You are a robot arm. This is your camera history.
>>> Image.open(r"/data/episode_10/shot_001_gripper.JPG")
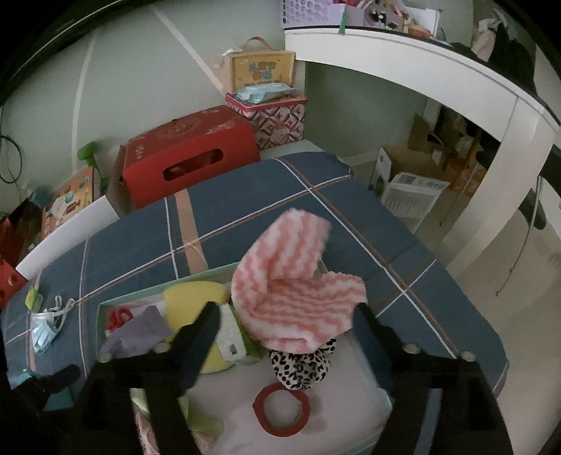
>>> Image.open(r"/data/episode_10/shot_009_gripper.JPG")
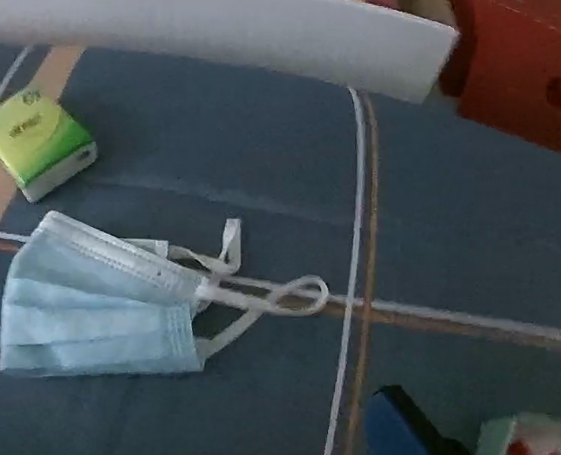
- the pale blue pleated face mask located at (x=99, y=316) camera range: 0.195 m.
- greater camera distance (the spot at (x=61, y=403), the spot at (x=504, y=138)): The spot at (x=504, y=138).
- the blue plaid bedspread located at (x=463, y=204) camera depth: 0.290 m.
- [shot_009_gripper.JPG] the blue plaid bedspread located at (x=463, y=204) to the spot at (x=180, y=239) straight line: 0.184 m.
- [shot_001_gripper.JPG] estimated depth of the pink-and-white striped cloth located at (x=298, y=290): 0.214 m.
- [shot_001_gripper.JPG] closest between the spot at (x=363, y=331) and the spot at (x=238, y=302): The spot at (x=363, y=331).
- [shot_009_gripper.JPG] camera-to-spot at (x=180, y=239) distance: 0.247 m.
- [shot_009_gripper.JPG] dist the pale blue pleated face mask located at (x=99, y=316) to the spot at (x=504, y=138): 0.318 m.
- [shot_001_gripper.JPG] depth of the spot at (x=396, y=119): 1.040 m.
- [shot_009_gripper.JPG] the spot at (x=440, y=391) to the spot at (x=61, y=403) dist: 0.197 m.
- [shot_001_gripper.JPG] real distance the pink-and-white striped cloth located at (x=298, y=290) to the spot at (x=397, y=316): 0.125 m.
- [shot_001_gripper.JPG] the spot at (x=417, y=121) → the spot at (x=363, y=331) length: 1.593 m.
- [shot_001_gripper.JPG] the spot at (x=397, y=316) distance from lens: 0.220 m.
